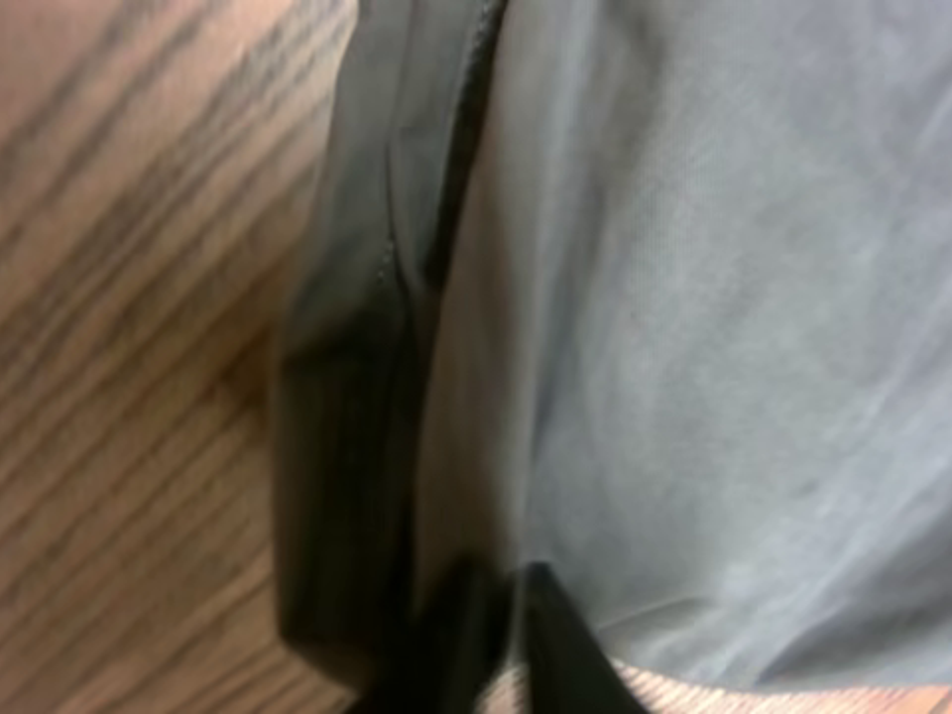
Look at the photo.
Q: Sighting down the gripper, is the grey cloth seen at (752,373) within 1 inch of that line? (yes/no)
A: no
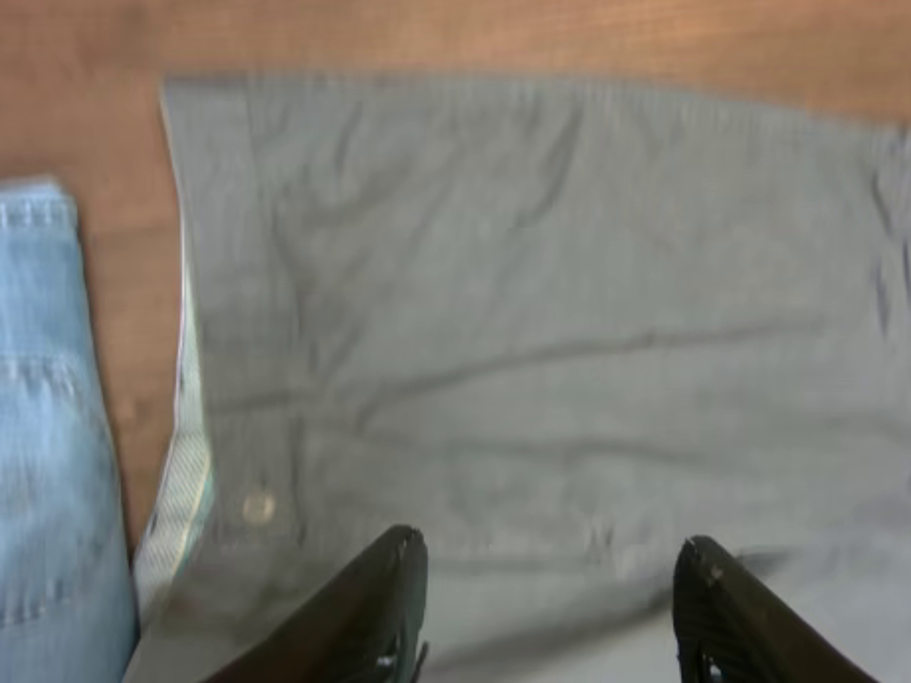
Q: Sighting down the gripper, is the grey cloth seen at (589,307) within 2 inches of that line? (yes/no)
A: no
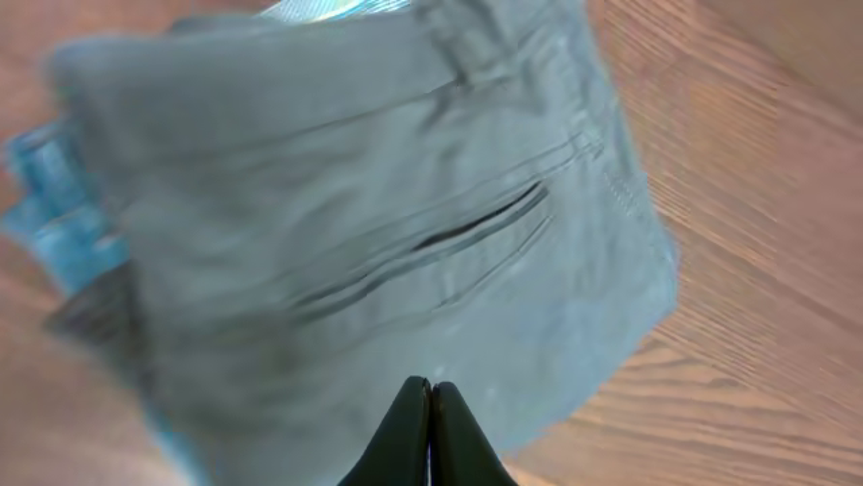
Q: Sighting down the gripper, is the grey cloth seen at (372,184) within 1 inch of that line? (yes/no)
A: no
